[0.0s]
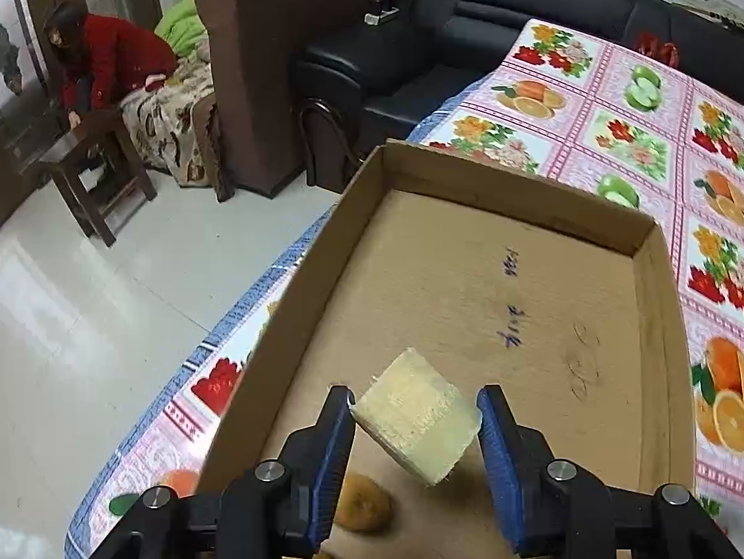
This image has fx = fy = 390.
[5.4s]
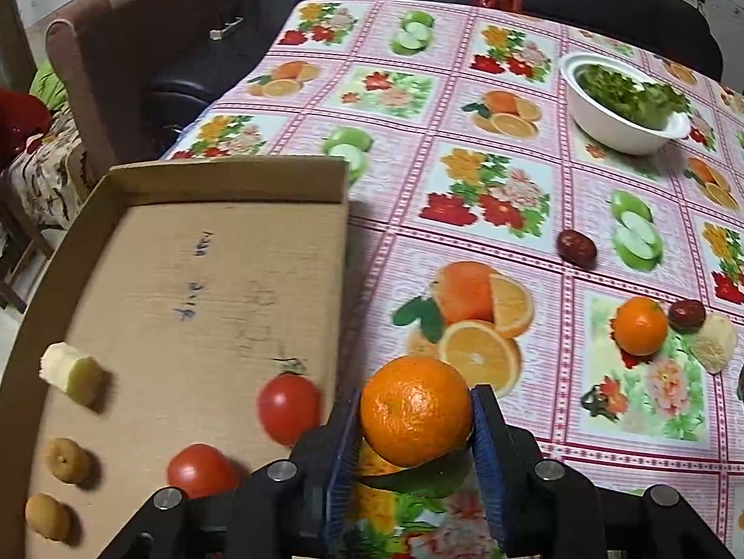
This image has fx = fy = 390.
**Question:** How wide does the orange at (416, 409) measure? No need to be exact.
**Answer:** Looks like 0.03 m.

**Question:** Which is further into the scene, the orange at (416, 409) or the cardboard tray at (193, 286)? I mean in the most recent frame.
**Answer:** It would be the cardboard tray.

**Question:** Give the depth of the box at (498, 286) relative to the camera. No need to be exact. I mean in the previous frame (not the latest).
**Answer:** It's 0.24 m away.

